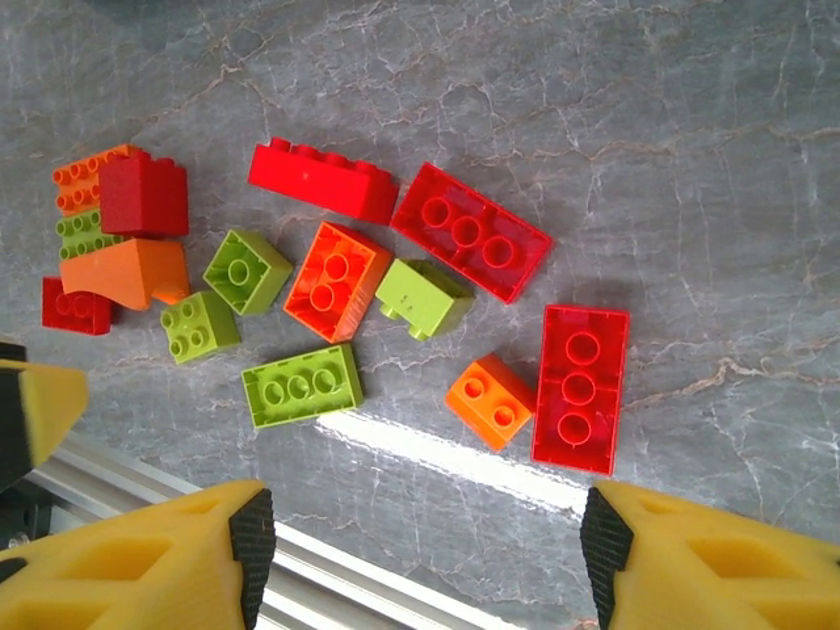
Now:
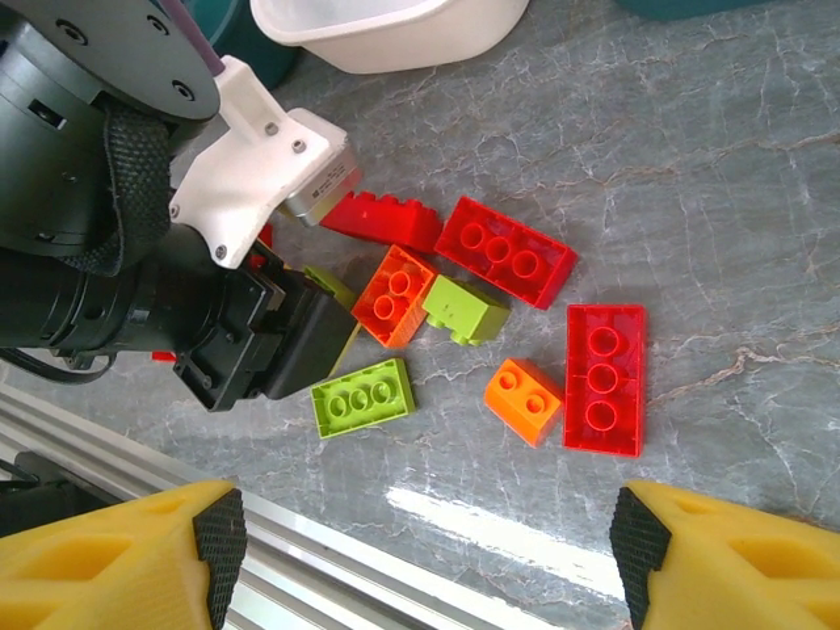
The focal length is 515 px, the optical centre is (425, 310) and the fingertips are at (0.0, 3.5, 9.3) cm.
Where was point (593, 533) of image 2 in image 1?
[553, 536]
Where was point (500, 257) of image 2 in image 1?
[468, 242]
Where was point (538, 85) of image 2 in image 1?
[520, 26]
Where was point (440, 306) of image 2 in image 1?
[397, 296]
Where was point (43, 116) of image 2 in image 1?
out of view
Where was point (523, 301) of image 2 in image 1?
[492, 295]
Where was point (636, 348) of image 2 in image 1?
[618, 358]
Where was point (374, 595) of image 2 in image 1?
[322, 582]
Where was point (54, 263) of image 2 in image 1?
out of view
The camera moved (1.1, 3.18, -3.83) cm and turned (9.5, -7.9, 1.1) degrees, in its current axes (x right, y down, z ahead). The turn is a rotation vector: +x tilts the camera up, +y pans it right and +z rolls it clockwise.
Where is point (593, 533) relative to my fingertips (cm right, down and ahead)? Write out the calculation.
Match in image 1: (553, 536)
Lens distortion: small
Without the rotation = (553, 536) rotated by (-9.5, 7.9, -1.1) degrees = (654, 658)
Parallax in y = 658 − 533 = 125 px
Pixels from centre = 658 − 310 = 348 px
Depth = (focal length × move down − pixels from centre × move ahead) ÷ parallax = (515 × 3.18 − 348 × (-3.83)) ÷ 125 = (1637.7 − (-1332.84)) ÷ 125 = 2970.54 ÷ 125 = 23.8 cm
Right of the camera ≈ 7.9 cm
Down from the camera ≈ 10.4 cm
From the fingertips = (right, down, depth) − fingertips = (7.9, 10.4, 23.8) − (0.0, 3.5, 9.3) = (7.9, 6.9, 14.5) cm
Is that point where the fingertips would close? no
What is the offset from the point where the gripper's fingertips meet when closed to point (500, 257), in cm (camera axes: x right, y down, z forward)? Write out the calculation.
Match in image 1: (468, 242)
Lens distortion: small
Without the rotation = (468, 242) rotated by (-9.5, 7.9, -1.1) degrees = (540, 326)
Parallax in y = 326 − 257 = 69 px
Pixels from centre = 326 − 310 = 16 px
Depth = (focal length × move down − pixels from centre × move ahead) ÷ parallax = (515 × 3.18 − 16 × (-3.83)) ÷ 69 = (1637.7 − (-61.28)) ÷ 69 = 1698.98 ÷ 69 = 24.6 cm
Right of the camera = (x − centre x) × depth ÷ focal length = (500 − 425) × 24.6 ÷ 515 = 3.6 cm
Down from the camera = (y − centre y) × depth ÷ focal length = (257 − 310) × 24.6 ÷ 515 = -2.5 cm
From the fingertips = (right, down, depth) − fingertips = (3.6, -2.5, 24.6) − (0.0, 3.5, 9.3) = (3.6, -6.0, 15.3) cm
Is that point where the fingertips would close? no
